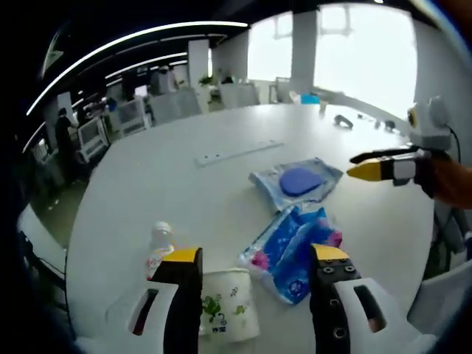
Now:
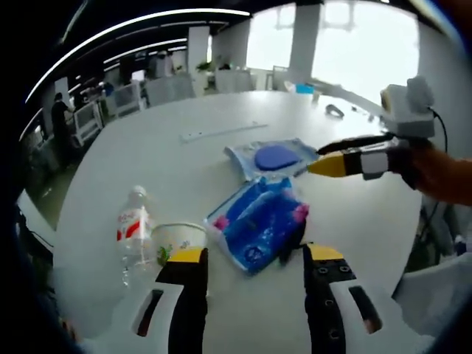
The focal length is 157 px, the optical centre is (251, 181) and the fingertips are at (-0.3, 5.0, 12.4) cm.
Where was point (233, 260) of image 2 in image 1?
[279, 295]
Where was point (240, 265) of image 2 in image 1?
[286, 300]
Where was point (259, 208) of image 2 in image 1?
[300, 242]
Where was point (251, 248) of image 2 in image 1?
[294, 282]
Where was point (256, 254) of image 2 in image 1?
[298, 287]
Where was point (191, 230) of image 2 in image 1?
[237, 275]
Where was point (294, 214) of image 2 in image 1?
[329, 243]
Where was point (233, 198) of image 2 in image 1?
[268, 231]
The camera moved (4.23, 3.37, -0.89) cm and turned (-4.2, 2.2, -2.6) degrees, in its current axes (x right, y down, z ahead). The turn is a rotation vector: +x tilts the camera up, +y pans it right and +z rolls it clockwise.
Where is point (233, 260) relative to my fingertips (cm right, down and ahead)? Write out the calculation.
Same point in image 1: (279, 295)
Lens distortion: too large to triangulate
Depth ≈ 19.2 cm
Right of the camera ≈ -2.4 cm
Down from the camera ≈ 10.6 cm
Offset = (right, down, depth) − fingertips = (-2.4, 10.6, 19.2) − (-0.3, 5.0, 12.4) = (-2.1, 5.6, 6.8) cm
Between the fingers? no
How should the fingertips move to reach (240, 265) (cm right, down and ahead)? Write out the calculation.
Same point in image 1: (286, 300)
Lens distortion: too large to triangulate
Depth ≈ 16.8 cm
Right of the camera ≈ -1.2 cm
Down from the camera ≈ 10.0 cm
Offset = (right, down, depth) − fingertips = (-1.2, 10.0, 16.8) − (-0.3, 5.0, 12.4) = (-0.9, 5.0, 4.4) cm
Between the fingers? no
